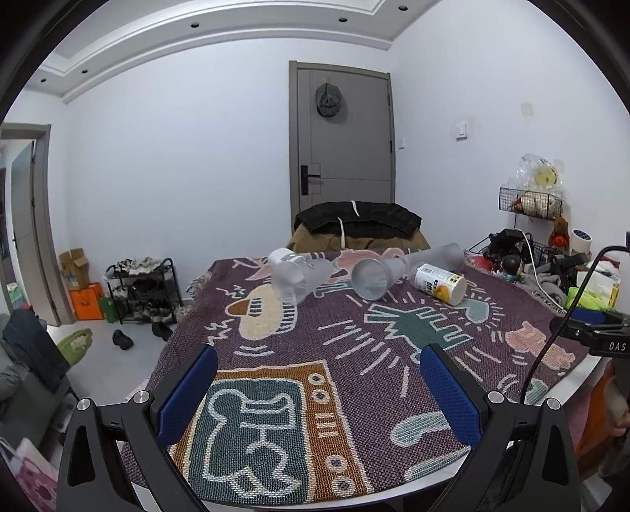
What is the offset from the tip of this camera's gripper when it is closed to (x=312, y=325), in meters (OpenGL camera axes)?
(-0.007, -0.053, -0.268)

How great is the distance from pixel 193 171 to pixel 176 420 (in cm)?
191.7

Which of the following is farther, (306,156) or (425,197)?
(306,156)

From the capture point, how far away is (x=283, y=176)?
1.721 meters

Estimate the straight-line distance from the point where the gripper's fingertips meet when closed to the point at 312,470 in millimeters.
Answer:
143

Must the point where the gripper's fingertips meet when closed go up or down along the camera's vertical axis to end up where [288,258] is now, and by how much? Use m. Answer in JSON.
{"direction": "up", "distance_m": 0.069}

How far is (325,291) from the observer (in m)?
0.526

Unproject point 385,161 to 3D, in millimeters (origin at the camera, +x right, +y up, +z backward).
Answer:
(570, 936, -1817)

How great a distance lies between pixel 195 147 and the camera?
1.492 metres

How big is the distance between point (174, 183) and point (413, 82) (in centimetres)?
197.1

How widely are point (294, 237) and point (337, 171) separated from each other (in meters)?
1.140

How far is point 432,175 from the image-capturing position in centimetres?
137.2

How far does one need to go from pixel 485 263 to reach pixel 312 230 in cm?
63.5

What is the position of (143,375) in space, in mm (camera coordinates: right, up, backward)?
(-1068, -632, -1115)

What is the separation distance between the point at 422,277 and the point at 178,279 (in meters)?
1.912

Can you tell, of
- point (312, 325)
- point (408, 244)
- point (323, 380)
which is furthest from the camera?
point (408, 244)

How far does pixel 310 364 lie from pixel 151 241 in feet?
6.360

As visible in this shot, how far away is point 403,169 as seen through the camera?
1.728 m

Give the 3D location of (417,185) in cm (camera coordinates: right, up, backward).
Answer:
(73.0, 63.5, -156.7)

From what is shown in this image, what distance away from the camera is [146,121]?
50.85 inches

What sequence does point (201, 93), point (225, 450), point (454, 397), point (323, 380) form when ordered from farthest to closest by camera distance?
1. point (201, 93)
2. point (323, 380)
3. point (225, 450)
4. point (454, 397)

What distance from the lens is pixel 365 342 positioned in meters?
0.349

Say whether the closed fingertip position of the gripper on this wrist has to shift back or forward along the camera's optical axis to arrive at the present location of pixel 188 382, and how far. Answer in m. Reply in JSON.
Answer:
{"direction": "back", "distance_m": 0.054}

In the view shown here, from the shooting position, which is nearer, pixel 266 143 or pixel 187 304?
pixel 266 143

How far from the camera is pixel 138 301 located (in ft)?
5.269

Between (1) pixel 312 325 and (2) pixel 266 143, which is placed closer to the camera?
(1) pixel 312 325

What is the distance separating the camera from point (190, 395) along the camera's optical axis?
0.252 feet
